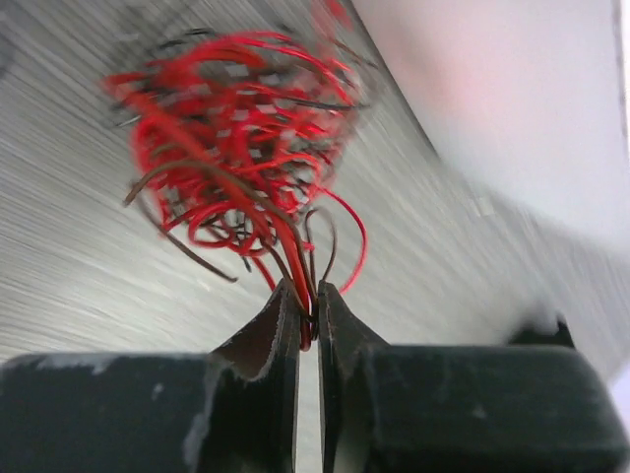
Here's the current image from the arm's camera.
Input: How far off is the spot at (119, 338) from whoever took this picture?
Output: about 0.202 m
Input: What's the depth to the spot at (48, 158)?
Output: about 0.154 m
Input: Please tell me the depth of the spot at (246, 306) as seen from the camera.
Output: about 0.234 m
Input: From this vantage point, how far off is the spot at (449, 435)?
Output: about 0.030 m
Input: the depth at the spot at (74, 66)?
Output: about 0.146 m
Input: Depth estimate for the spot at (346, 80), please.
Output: about 0.201 m
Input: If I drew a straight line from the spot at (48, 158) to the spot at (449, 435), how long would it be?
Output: about 0.178 m
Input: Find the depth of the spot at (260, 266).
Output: about 0.224 m
